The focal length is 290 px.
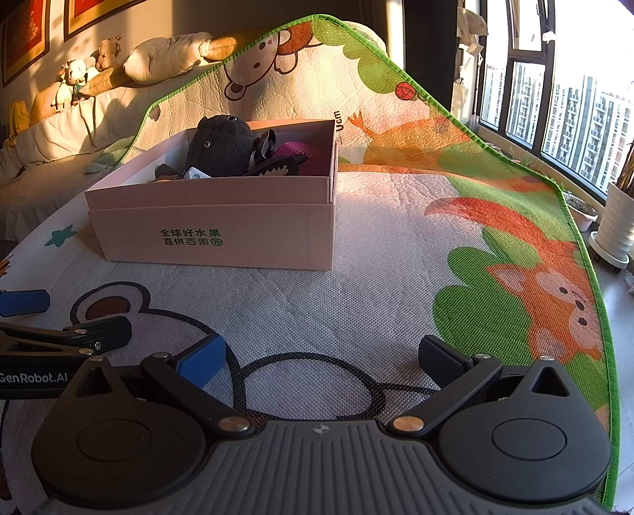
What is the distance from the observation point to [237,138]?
0.886 ft

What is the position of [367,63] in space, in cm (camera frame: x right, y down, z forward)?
(9.1, -40.8, 48.5)

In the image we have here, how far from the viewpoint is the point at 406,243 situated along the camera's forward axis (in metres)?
0.24

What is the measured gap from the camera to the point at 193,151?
26.7 cm

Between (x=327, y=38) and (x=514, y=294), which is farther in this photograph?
(x=327, y=38)

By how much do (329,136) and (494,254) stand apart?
0.21 meters

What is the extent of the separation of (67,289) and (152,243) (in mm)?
98

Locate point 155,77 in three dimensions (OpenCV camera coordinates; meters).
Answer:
(-0.697, -0.799, 0.905)

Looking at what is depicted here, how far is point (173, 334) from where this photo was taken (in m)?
0.16

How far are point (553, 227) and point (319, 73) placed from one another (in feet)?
1.65

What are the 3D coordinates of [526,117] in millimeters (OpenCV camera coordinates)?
(2037, -1490, 2134)

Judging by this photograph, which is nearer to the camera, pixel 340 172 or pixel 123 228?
pixel 123 228

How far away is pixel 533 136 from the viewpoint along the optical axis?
2.10m

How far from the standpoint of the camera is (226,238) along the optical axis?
0.631 feet

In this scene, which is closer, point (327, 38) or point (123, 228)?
point (123, 228)

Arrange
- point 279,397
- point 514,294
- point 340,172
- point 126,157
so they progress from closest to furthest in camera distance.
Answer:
point 279,397 → point 514,294 → point 340,172 → point 126,157

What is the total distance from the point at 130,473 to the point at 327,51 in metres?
0.65

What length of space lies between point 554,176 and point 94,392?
103.79 inches

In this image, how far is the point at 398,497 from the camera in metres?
0.04

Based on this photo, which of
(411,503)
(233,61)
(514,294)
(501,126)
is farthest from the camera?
(501,126)

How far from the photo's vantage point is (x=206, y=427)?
54 mm

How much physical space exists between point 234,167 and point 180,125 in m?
0.56

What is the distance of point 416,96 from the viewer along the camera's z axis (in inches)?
19.47
